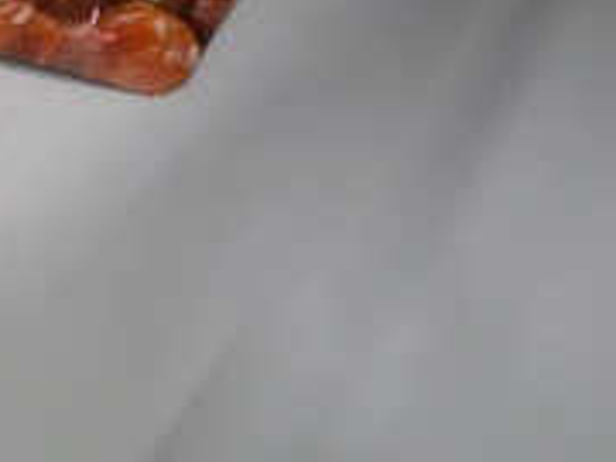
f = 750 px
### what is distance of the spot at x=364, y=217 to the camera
About 17.3 centimetres from the camera.

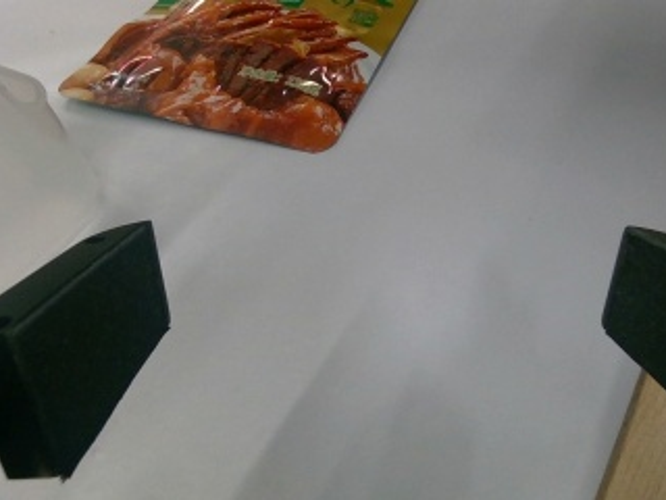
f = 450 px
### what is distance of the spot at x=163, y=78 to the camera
About 24.0 centimetres from the camera.

